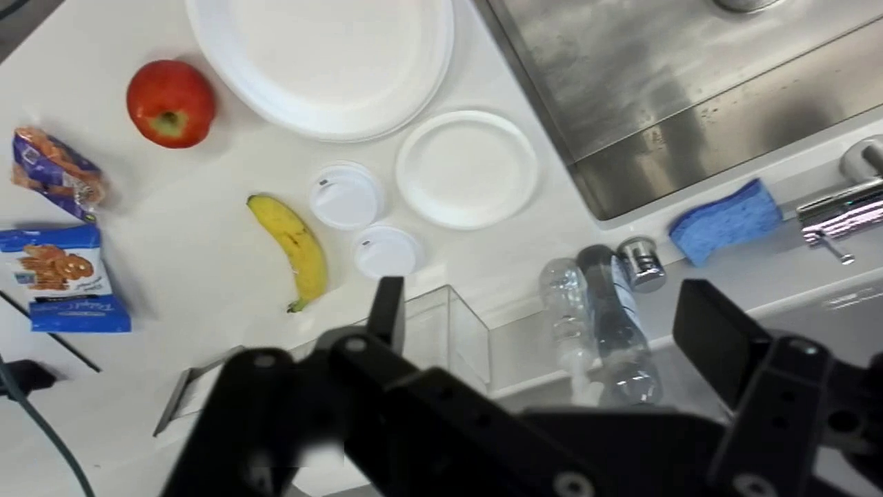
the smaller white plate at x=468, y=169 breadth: 0.149 meters.
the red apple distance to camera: 0.431 meters.
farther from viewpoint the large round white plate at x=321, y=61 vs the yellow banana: The yellow banana.
